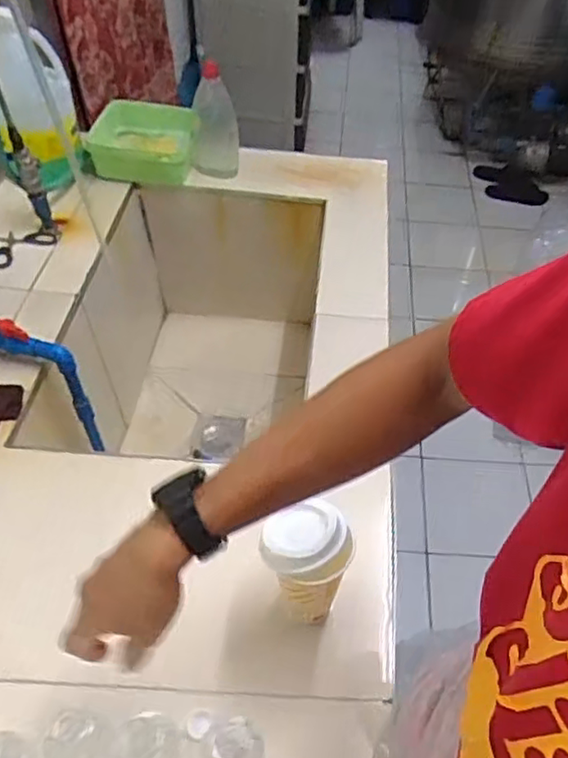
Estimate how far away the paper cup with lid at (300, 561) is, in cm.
68.5
